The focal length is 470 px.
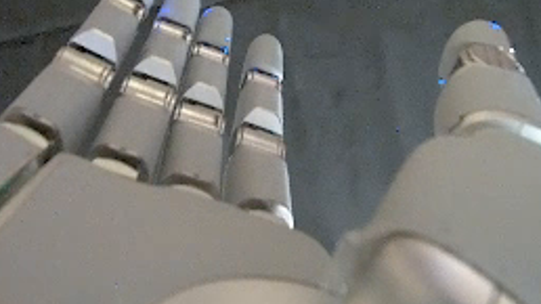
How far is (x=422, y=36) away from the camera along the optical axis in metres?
0.557

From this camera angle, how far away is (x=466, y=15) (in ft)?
1.796

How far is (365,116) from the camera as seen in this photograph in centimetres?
58.4

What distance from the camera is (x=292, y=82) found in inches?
22.75

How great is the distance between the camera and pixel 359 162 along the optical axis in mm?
599

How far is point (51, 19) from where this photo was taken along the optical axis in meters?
0.572

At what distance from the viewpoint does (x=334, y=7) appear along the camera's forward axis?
0.552 metres

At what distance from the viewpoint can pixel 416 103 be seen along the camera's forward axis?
57.7 centimetres

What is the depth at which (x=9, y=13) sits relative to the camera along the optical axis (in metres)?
0.573
